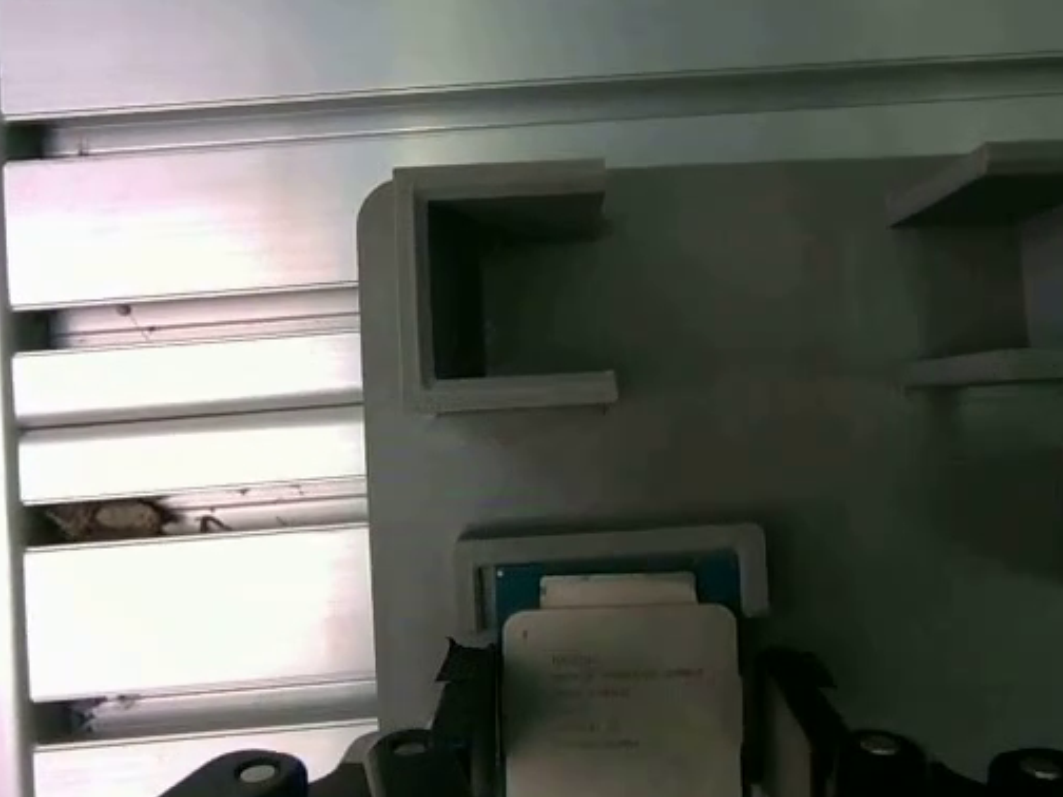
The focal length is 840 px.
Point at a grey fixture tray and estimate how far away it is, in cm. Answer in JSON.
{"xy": [1059, 237], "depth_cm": 15.7}
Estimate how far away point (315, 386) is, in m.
0.172
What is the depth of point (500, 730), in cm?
14.8
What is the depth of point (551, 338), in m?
0.168
